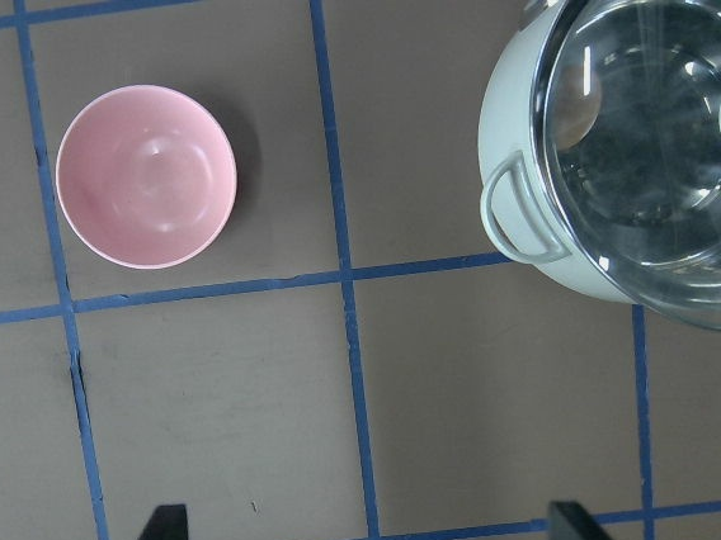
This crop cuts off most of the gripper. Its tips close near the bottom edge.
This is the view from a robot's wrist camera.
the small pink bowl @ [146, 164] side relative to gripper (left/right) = left
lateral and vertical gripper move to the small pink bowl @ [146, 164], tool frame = 15.3 centimeters left / 13.9 centimeters up
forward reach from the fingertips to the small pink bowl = 33.5 centimeters
